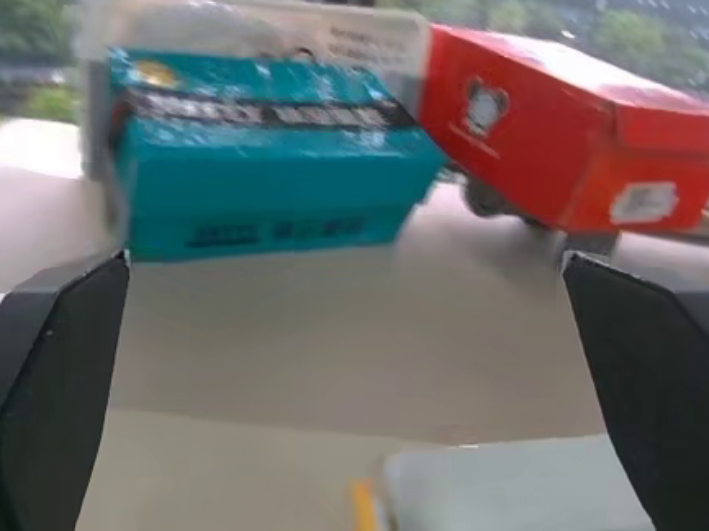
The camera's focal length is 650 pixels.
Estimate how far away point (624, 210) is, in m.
0.42
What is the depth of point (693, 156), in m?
0.41
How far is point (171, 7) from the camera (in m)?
0.44
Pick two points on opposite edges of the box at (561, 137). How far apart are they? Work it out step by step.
True size ≈ 21.4 cm
Opposite edges: (426, 83), (707, 196)
Size in pixels = √((707 − 426)² + (196 − 83)²) = 303 px
